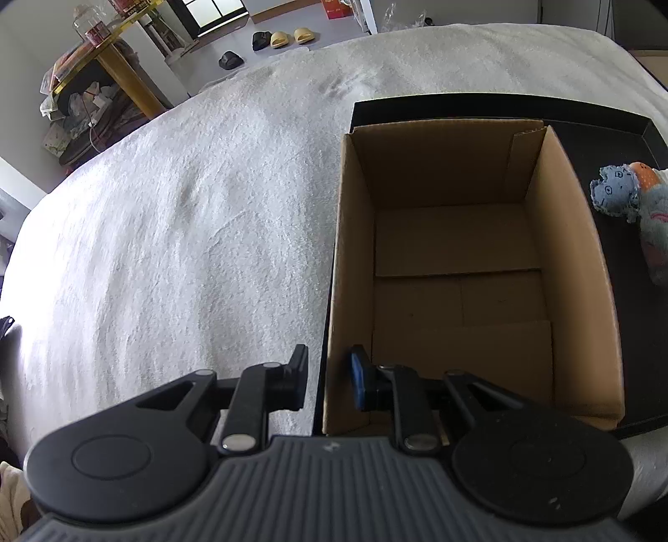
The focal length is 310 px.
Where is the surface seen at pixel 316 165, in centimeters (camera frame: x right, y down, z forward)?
(-1.5, -12.7, 33.7)

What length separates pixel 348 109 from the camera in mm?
372

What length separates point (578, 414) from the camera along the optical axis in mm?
127

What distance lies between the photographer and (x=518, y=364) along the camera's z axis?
0.182 metres

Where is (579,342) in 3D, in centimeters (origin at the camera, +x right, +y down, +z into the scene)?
(15.0, 3.9, 13.9)

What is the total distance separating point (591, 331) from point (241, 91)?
0.592 metres

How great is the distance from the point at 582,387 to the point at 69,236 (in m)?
0.819

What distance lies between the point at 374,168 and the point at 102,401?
417mm

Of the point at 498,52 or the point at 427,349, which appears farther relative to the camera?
the point at 498,52

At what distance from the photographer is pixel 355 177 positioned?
199mm

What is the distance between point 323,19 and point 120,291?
201.6 centimetres

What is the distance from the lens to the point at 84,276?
418mm

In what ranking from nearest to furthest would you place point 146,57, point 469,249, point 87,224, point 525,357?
1. point 525,357
2. point 469,249
3. point 87,224
4. point 146,57

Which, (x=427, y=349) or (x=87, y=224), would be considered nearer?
(x=427, y=349)

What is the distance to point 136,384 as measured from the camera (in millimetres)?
291

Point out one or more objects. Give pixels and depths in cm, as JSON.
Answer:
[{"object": "white fuzzy cover", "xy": [188, 229], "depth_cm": 36.4}]

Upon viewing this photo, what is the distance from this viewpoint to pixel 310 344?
9.81 inches

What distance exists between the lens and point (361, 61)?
0.417 meters
